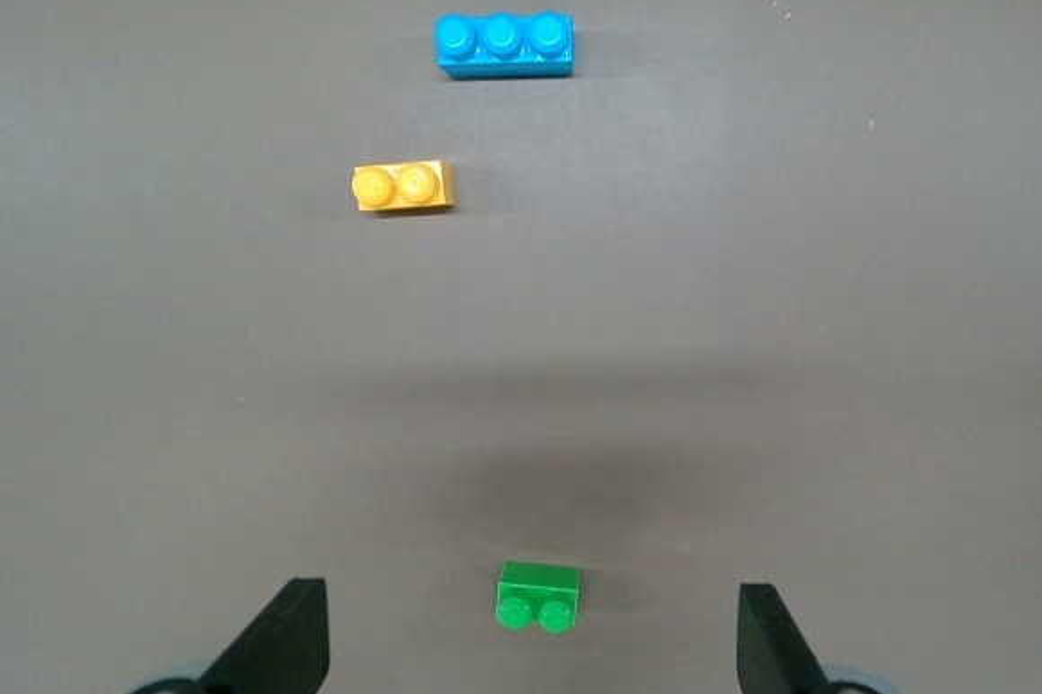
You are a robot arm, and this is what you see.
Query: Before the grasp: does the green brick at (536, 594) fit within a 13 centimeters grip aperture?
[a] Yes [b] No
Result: a
